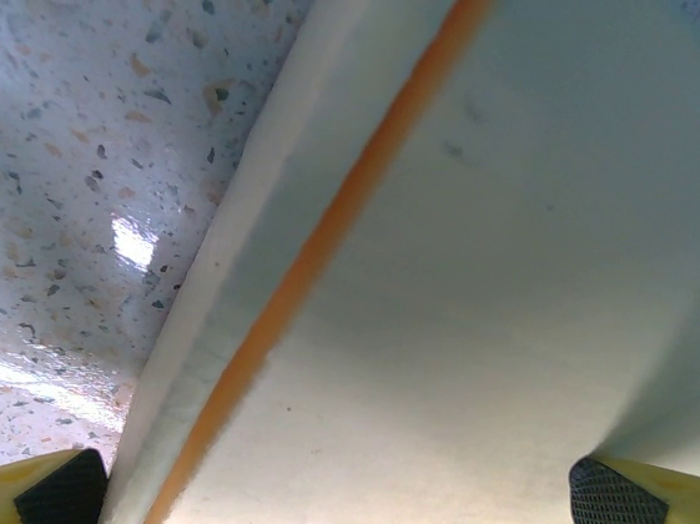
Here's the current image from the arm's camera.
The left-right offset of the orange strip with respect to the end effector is 1.0 cm to the right.
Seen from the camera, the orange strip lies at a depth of 5.6 cm.
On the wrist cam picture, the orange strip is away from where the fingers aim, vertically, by 7.1 cm up.
